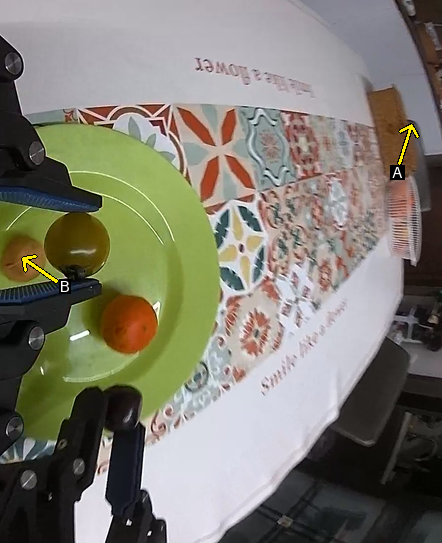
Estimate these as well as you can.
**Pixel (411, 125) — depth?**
87.6 cm

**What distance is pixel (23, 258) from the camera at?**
13.7 cm

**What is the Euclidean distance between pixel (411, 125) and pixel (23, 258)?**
123.5 cm

